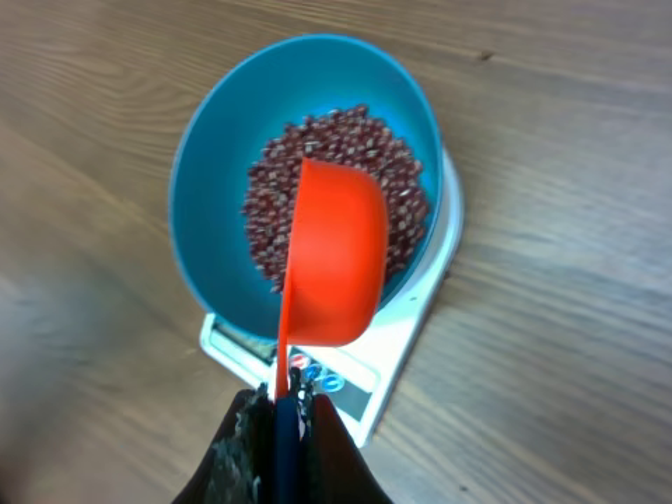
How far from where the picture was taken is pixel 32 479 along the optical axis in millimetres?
457

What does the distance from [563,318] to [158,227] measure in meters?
0.336

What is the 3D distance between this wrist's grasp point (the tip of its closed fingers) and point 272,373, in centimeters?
24.7

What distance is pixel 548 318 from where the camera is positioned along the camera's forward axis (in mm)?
278

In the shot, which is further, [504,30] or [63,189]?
[63,189]

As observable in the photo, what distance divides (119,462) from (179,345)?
0.433 ft

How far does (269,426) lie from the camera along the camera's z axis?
0.257 ft

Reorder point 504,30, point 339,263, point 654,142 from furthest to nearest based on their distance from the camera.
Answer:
1. point 504,30
2. point 654,142
3. point 339,263

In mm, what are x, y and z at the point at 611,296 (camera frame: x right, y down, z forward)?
(154, 25, 267)

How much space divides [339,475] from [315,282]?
0.070 meters

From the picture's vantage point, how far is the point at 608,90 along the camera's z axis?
277mm

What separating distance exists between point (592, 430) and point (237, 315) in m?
0.209

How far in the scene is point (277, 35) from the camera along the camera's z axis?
38.1cm

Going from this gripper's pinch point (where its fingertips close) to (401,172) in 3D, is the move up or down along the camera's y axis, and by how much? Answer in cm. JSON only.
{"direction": "up", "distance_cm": 8.1}

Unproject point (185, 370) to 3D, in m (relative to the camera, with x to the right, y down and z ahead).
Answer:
(-0.131, 0.103, 0.385)

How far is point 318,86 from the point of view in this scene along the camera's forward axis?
0.922 feet

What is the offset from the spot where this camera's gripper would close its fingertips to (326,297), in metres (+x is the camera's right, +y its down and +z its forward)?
(0.005, -0.021, 0.036)

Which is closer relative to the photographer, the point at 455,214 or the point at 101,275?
the point at 455,214

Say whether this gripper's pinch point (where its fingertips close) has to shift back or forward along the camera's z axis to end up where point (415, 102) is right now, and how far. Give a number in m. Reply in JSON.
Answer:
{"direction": "forward", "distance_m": 0.135}

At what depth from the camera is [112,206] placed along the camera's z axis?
1.460ft

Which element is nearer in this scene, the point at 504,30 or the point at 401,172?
the point at 401,172

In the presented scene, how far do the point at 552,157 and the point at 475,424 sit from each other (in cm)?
17.0

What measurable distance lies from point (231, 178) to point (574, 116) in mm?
219

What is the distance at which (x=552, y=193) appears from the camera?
0.932ft

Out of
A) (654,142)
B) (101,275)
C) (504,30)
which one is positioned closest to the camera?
(654,142)

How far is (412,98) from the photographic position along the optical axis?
0.744ft

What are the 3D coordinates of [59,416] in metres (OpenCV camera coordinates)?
(-0.288, 0.172, 0.449)
